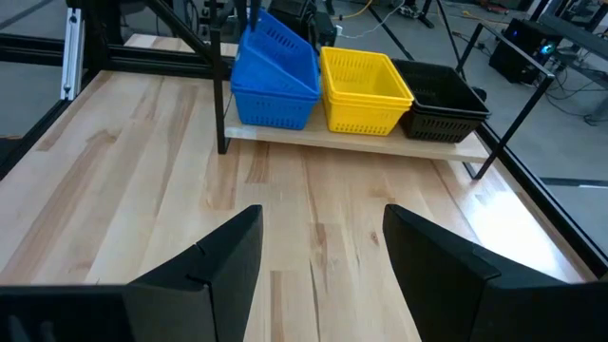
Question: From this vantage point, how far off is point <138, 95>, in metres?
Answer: 0.525 m

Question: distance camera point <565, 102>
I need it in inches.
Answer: 108.4 in

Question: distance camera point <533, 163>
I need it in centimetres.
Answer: 201.4 cm

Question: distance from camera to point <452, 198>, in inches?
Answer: 17.4 in

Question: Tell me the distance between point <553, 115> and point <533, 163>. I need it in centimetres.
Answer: 88.1 cm

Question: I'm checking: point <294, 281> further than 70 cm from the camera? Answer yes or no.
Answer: No

